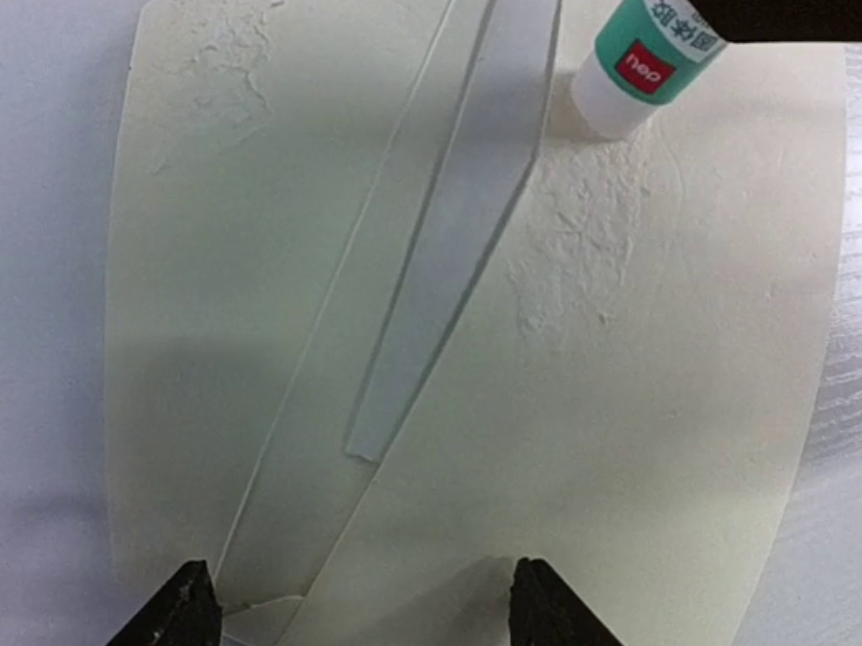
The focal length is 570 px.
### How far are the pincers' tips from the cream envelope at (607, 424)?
Approximately 2.1 inches.

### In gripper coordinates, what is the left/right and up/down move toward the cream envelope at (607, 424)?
Right 1.8 inches, up 0.9 inches.

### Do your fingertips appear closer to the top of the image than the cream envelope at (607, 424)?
No.

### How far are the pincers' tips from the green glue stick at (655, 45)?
Approximately 4.2 inches.

